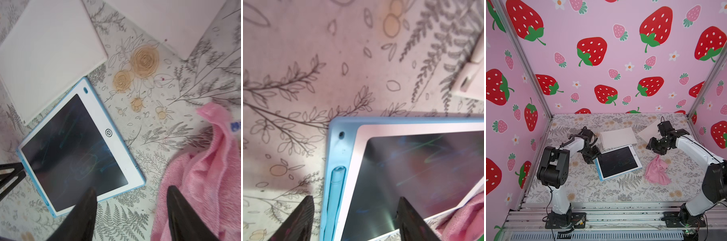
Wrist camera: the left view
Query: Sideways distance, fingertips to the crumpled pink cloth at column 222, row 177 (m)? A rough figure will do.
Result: right by 0.10 m
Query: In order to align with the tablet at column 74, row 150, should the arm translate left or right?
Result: left
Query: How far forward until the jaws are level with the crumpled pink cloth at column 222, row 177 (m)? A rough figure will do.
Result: about 0.05 m
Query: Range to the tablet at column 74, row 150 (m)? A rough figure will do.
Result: about 0.24 m
